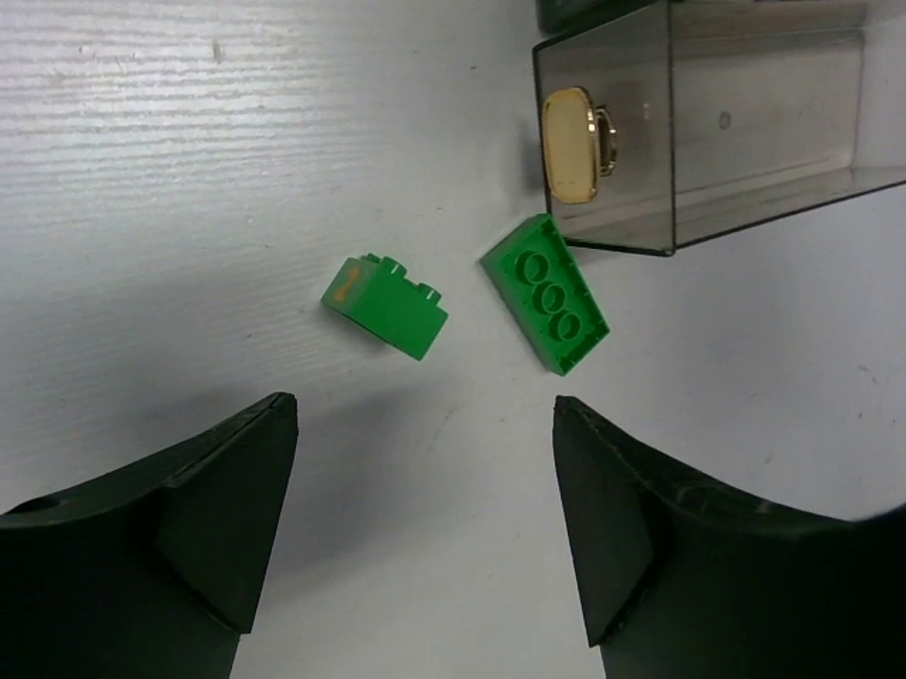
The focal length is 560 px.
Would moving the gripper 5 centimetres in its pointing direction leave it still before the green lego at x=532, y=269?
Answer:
Yes
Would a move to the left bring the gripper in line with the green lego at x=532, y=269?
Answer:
No
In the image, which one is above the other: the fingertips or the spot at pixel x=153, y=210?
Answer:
The spot at pixel x=153, y=210
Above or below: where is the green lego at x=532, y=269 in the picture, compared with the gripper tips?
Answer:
Above
